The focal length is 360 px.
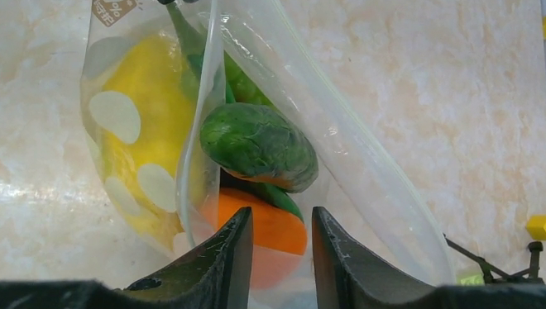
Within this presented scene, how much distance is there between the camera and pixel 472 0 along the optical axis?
51.0 centimetres

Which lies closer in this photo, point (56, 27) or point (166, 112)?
point (166, 112)

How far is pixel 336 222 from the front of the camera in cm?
12.3

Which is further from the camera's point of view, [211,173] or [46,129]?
[46,129]

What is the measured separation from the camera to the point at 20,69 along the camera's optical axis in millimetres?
297

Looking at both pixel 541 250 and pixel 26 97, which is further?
pixel 541 250

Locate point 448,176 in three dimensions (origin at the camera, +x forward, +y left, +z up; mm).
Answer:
(437, -221, -28)

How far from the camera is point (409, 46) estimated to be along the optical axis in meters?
0.450

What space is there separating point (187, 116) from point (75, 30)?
0.731 ft

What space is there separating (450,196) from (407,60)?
0.179 meters

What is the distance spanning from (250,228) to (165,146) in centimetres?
6.3

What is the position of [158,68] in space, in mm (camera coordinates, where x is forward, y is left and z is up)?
(156, 49, 37)

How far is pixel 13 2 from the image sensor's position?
1.000 feet

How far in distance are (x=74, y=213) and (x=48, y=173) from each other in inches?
1.50

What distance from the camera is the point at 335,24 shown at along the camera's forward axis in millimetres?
415

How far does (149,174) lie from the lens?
0.581 ft

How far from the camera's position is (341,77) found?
1.328 feet

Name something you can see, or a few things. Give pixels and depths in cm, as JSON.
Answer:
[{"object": "yellow fruit", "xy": [148, 106], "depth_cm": 16.3}]
